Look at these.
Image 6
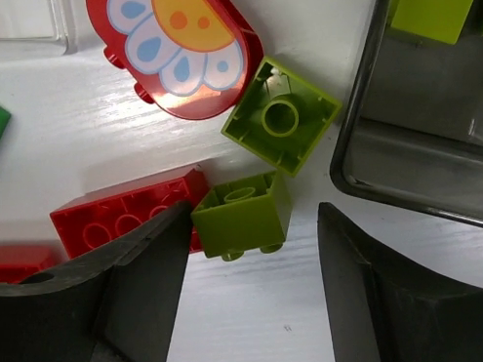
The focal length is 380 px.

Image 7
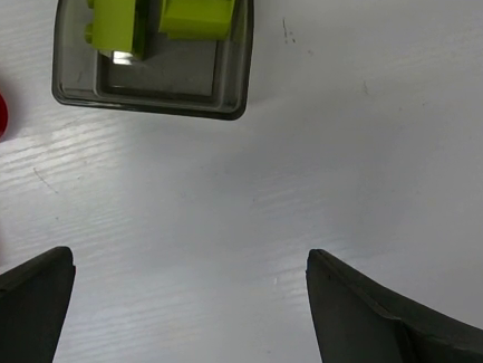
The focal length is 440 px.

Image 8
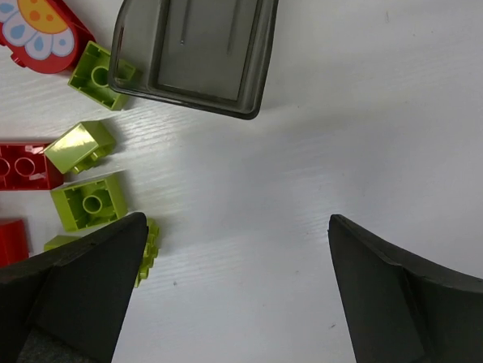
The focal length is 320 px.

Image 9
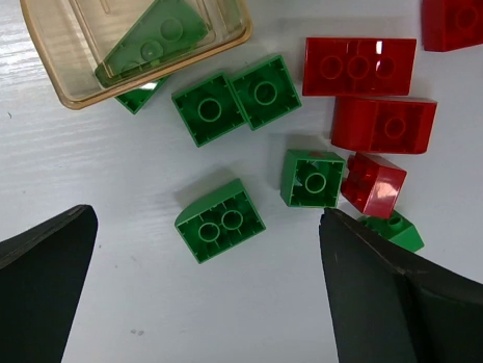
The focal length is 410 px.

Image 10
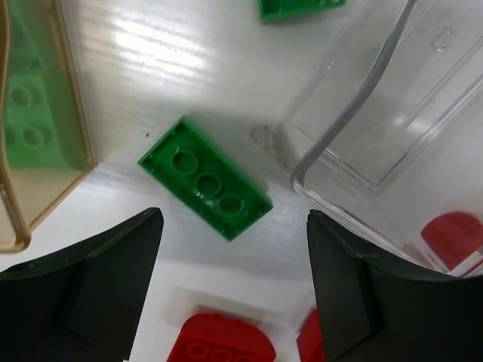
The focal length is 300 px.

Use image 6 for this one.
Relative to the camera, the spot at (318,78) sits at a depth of 5.8 inches.
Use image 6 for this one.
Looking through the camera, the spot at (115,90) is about 6.5 inches away.
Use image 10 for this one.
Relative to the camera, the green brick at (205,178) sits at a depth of 5.8 inches.
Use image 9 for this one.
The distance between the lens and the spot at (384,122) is 9.7 inches.
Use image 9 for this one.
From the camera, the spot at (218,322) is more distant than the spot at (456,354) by 9.3 inches.
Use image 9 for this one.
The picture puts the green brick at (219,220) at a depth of 9.8 inches.
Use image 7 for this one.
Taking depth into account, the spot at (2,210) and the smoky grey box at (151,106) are 4.1 inches apart.
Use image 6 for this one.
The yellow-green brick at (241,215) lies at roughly 5.5 inches from the camera.
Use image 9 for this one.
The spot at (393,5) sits 9.6 inches from the camera.
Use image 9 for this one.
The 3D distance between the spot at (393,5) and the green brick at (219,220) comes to 6.5 inches.
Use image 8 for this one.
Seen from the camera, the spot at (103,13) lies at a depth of 8.4 inches.
